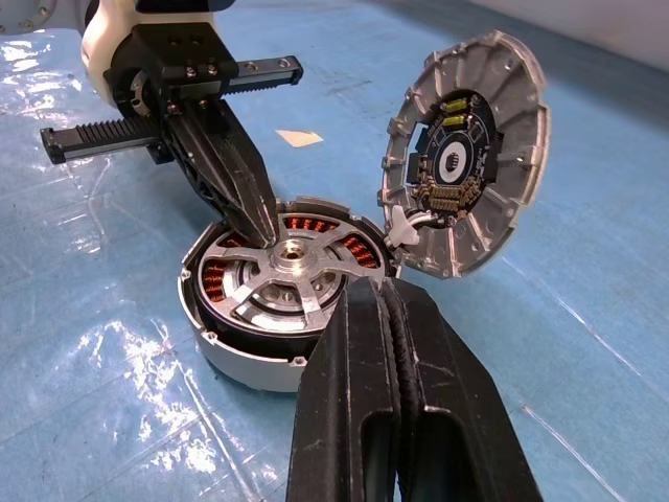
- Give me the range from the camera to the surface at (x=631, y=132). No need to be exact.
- 15 inches.
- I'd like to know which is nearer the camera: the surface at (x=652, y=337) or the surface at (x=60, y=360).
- The surface at (x=60, y=360).
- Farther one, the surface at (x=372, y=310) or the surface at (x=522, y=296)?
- The surface at (x=522, y=296).
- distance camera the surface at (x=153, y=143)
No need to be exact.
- 8 inches.
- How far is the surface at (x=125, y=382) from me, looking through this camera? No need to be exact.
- 7 inches.
